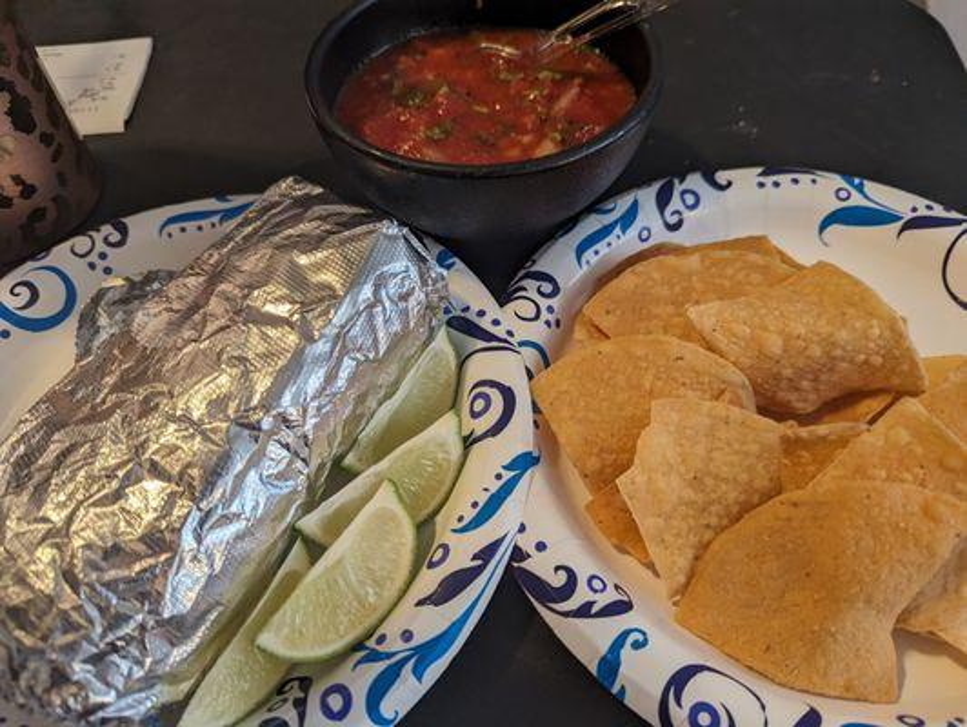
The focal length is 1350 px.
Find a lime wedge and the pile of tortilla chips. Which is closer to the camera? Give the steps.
Lime wedge: at (348, 586), depth ≈ 36.0 cm
Pile of tortilla chips: at (773, 458), depth ≈ 40.0 cm
Comparison: 36.0 < 40.0
Closer: lime wedge
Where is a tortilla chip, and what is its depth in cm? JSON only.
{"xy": [813, 340], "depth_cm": 41.8}
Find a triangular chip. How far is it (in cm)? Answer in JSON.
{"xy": [822, 584], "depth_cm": 37.2}
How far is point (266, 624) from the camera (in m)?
0.356
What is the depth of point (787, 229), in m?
0.488
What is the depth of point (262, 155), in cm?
55.0
